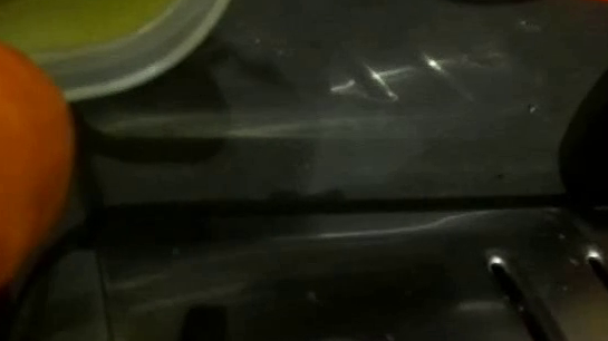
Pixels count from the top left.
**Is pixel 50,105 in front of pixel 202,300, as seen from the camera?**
Yes

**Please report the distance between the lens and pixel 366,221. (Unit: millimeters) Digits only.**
241

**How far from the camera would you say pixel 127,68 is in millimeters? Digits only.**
146

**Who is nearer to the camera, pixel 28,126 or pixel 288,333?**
pixel 28,126

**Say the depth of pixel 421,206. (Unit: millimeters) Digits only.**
280

